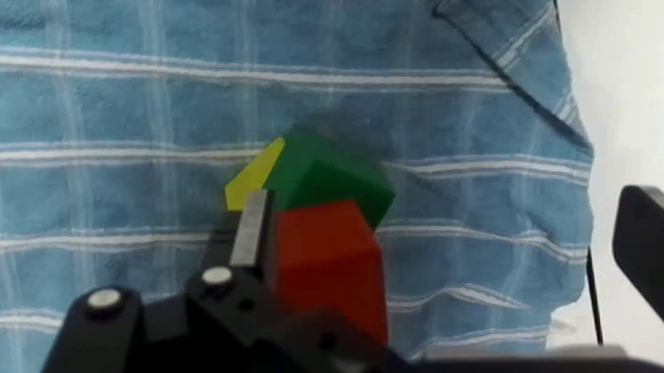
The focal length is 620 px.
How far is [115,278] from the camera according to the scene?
15.74 inches

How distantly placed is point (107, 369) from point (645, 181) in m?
0.454

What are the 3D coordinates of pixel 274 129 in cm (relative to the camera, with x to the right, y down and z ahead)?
(-3.5, -3.6, 38.0)

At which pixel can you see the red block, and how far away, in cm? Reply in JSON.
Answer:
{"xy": [333, 252], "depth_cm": 26.4}

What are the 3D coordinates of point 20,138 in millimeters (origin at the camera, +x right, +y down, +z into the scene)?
(-178, -28, 351)

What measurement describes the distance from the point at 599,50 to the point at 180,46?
0.876 feet

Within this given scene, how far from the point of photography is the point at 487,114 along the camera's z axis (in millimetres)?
404

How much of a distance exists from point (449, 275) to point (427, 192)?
7.0 cm

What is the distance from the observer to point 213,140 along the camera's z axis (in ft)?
1.224

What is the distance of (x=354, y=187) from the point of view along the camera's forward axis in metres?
0.321

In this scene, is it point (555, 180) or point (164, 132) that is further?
point (555, 180)

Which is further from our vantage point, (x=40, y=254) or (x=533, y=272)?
(x=533, y=272)

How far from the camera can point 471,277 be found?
1.502 feet

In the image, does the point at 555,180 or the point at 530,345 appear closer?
the point at 555,180

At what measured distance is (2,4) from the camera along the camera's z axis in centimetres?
30.4

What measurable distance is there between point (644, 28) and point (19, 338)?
453 mm

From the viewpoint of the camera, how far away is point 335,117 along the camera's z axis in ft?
1.234

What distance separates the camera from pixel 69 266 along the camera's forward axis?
0.391m
